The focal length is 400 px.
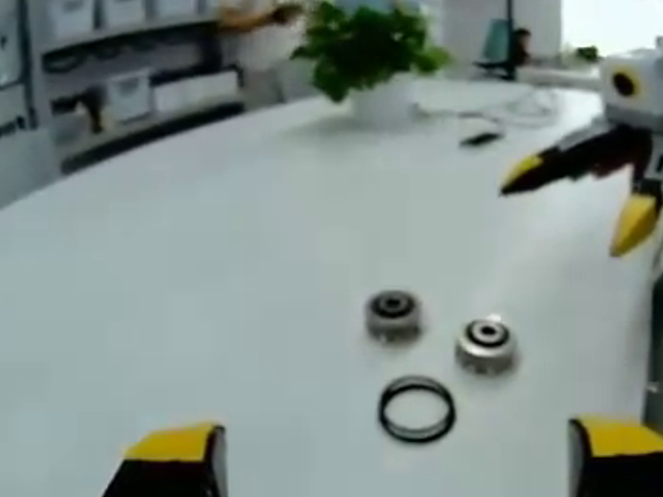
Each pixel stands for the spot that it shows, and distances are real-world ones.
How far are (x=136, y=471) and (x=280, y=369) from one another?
188mm

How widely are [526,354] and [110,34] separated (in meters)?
2.296

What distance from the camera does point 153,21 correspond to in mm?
1827

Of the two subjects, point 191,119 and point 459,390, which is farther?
point 191,119

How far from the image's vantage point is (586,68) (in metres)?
3.377

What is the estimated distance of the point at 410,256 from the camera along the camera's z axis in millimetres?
380

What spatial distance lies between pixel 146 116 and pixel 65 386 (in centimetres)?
228.2

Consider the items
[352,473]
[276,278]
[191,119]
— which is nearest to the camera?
[352,473]

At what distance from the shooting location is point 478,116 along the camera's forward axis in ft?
3.142

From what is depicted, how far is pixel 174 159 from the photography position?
848mm

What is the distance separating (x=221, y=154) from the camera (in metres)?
0.838

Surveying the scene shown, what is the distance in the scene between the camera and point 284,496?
0.181m

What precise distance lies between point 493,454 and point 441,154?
1.862 ft

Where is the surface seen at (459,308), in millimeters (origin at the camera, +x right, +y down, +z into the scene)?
(99, 48, 300)

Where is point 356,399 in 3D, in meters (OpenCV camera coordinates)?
(0.013, 0.093, 0.237)

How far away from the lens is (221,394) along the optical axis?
25.1 centimetres

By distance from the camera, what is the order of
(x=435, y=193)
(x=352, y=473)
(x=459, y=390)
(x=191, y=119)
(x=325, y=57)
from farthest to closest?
(x=191, y=119) → (x=325, y=57) → (x=435, y=193) → (x=459, y=390) → (x=352, y=473)

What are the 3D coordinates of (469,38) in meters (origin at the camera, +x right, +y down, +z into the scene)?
(1.706, -2.737, 4.483)

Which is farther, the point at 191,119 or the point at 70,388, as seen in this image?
the point at 191,119

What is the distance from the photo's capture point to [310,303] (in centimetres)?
33.0

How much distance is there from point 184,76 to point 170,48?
0.800 feet

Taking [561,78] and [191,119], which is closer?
[191,119]

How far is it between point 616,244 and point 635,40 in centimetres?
537.3
